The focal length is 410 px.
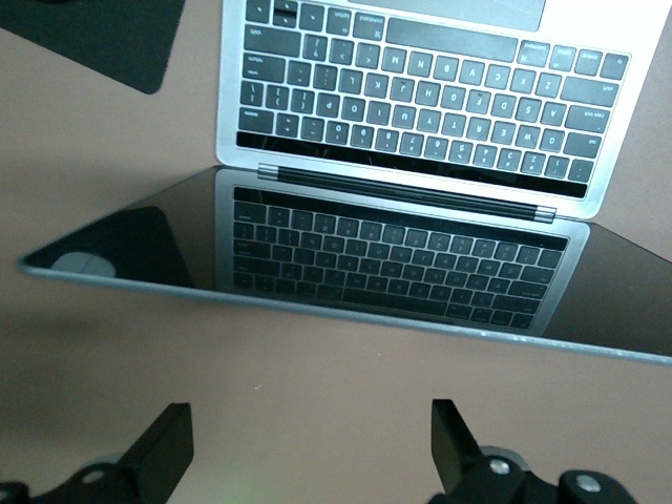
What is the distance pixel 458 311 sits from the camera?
0.150 metres

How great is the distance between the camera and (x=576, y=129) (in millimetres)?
301

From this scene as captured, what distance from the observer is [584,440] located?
0.392 m

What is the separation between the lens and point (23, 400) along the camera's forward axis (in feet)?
1.281

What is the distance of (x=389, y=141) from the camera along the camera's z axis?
0.999ft

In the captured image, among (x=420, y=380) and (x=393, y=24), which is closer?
(x=393, y=24)

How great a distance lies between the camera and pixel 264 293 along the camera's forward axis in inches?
5.52

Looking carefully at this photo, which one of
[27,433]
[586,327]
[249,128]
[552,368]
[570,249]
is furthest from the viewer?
[27,433]

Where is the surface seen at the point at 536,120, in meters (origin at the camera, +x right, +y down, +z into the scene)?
(0.145, -0.100, 0.298)

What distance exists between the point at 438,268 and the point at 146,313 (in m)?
0.278

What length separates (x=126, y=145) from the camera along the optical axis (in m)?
0.315

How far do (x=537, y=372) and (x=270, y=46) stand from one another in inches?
13.89

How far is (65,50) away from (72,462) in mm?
387

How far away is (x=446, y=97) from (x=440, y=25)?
4.7cm

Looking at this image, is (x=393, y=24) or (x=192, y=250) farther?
(x=393, y=24)

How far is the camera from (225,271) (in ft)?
0.499

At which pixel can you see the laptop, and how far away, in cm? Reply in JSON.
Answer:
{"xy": [420, 95], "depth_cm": 29.4}

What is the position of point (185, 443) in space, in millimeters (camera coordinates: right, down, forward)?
(-55, 67, 144)
